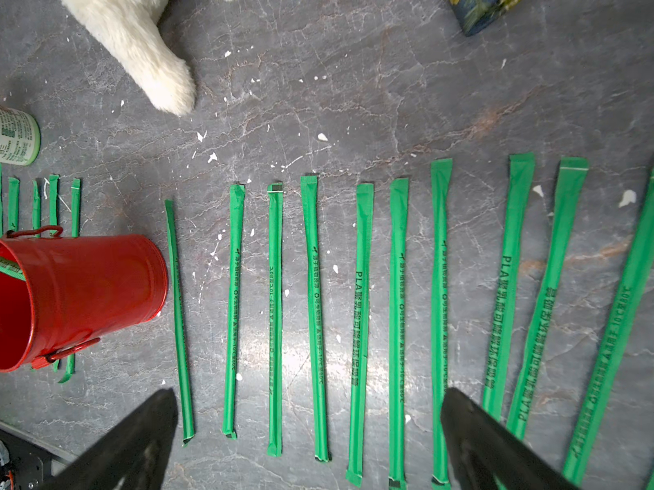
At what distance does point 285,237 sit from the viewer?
24.6 cm

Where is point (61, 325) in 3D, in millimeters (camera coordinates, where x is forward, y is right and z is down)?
(190, -194, 55)

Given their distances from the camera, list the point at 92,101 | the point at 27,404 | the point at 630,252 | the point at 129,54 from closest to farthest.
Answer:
the point at 630,252 → the point at 129,54 → the point at 92,101 → the point at 27,404

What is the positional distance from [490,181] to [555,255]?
62 mm

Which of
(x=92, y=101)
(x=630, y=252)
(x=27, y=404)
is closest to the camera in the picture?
(x=630, y=252)

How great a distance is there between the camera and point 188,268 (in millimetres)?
276

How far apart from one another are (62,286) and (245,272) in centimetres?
13.4

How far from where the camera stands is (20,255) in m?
0.177

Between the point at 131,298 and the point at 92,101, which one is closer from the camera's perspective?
the point at 131,298

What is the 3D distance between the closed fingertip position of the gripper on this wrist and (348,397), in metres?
0.162

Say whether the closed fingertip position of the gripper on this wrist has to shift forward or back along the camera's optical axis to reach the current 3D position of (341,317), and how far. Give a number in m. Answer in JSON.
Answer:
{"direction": "forward", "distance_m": 0.141}

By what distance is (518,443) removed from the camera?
0.071 metres

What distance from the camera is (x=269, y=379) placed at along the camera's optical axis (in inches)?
10.14

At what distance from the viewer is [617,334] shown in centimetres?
18.5

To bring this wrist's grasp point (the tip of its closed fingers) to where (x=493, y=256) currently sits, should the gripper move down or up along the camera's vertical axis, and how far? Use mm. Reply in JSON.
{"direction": "up", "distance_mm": 43}

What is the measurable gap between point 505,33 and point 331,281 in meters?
0.208

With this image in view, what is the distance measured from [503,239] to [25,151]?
515 mm

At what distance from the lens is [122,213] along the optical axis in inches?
11.63

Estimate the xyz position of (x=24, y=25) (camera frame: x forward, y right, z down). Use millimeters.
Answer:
(324, -378, -257)

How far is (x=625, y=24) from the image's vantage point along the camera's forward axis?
0.180 m

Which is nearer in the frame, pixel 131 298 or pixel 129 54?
pixel 129 54

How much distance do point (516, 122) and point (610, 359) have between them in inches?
6.16

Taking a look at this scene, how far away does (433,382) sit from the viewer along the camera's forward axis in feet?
0.719

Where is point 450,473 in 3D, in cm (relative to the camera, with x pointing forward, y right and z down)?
(21.9, 9.6, 16.6)

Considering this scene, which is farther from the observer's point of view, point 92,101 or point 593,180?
point 92,101

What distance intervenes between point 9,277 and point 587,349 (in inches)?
17.55

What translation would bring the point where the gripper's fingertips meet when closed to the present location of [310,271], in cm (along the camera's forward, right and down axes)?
(14.3, -1.1, -2.9)
